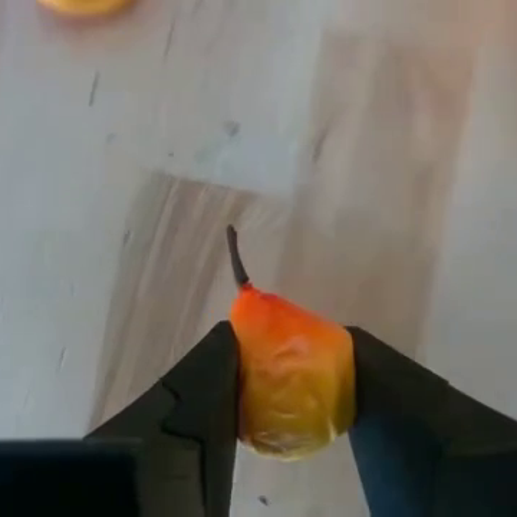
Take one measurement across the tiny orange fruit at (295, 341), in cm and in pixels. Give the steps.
Real size ≈ 2.3 cm
Edges: (237, 345), (350, 338)
Size in pixels = √((350 - 237)² + (345 - 338)²) = 113 px
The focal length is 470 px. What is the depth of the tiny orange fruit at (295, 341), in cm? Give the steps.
Distance from the camera = focal length × real size / size in pixels = 470 × 2.3 / 113 = 9.6 cm
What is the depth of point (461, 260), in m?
0.131
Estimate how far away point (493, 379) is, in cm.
13.2
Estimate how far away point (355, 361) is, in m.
0.090
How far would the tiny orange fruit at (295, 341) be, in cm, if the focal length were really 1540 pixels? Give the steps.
Distance from the camera = focal length × real size / size in pixels = 1540 × 2.3 / 113 = 31.3 cm
